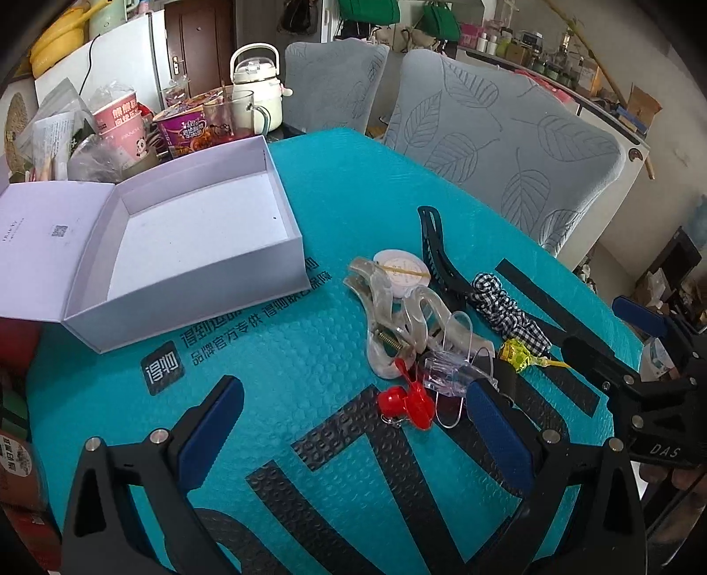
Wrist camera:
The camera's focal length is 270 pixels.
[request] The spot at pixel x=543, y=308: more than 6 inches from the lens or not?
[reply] yep
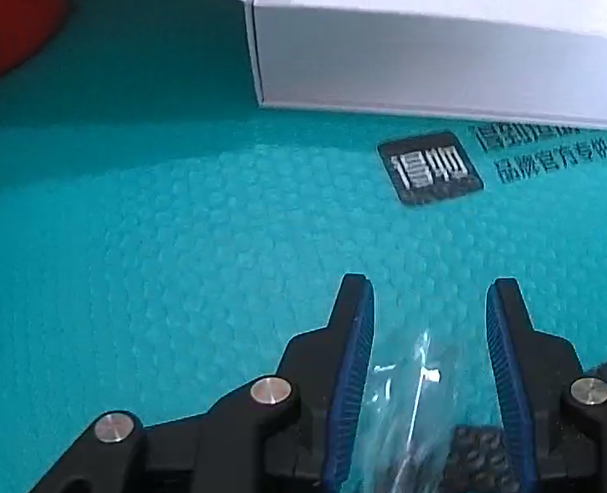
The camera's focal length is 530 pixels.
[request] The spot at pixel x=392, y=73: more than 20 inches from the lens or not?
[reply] nope
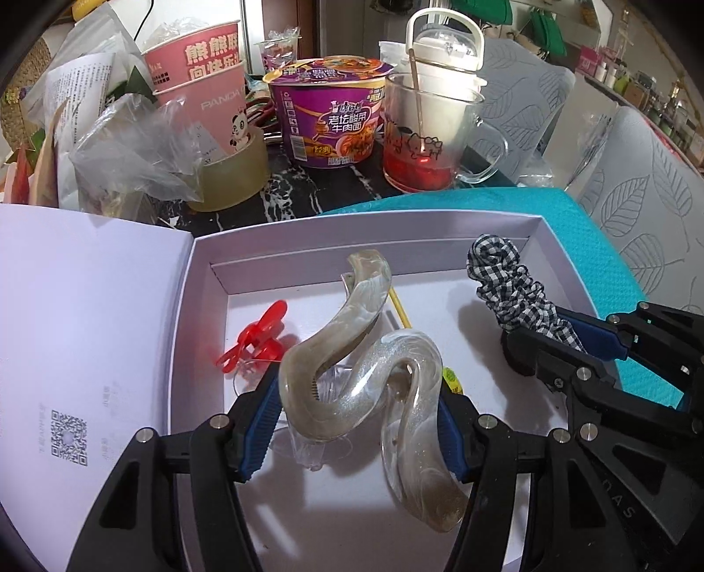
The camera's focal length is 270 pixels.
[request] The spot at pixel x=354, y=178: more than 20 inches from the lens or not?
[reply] nope
